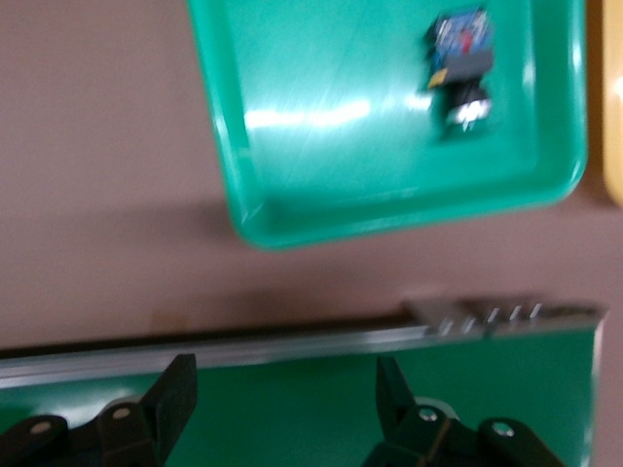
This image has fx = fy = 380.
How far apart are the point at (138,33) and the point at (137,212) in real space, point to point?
I get 12.5 cm.
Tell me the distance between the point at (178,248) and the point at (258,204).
Somewhere around 7.2 cm.
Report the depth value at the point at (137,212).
Around 28.1 cm.
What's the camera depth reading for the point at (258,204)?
The point at (258,204) sits about 27.5 cm away.
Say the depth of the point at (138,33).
Somewhere near 25.8 cm.
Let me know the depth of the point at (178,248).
Close to 28.8 cm.
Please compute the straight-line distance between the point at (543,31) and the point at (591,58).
About 3.6 cm.
